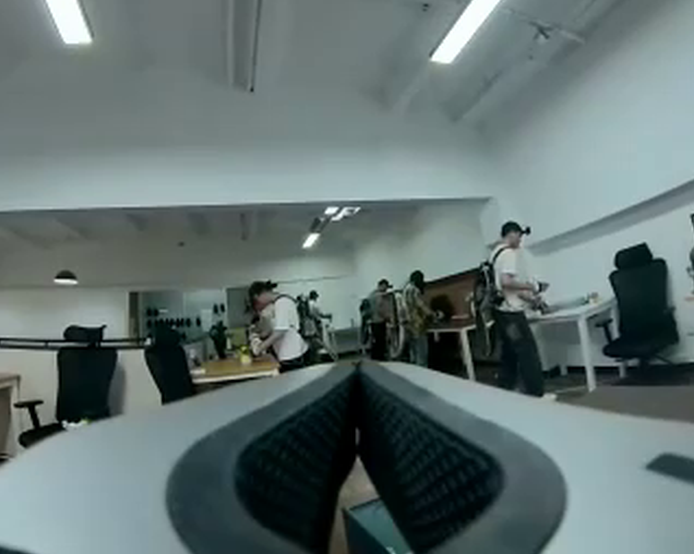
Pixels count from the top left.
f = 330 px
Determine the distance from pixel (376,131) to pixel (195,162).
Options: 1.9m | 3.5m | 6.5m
1.9m
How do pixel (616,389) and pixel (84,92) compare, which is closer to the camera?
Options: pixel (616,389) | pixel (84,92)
pixel (616,389)
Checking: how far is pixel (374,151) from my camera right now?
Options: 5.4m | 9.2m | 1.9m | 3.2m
3.2m
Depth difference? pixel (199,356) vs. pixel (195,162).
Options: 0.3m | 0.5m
0.5m
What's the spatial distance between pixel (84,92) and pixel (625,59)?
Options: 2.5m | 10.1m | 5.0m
5.0m
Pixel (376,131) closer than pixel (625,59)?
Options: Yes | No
No
